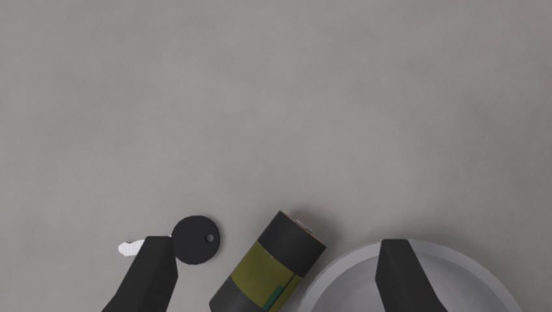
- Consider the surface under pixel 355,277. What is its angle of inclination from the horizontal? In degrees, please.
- 41°.
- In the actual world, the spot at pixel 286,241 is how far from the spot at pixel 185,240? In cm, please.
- 5 centimeters.
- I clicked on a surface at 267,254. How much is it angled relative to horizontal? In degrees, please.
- 26°.
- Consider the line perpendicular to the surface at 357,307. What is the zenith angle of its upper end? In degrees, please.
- 0°.
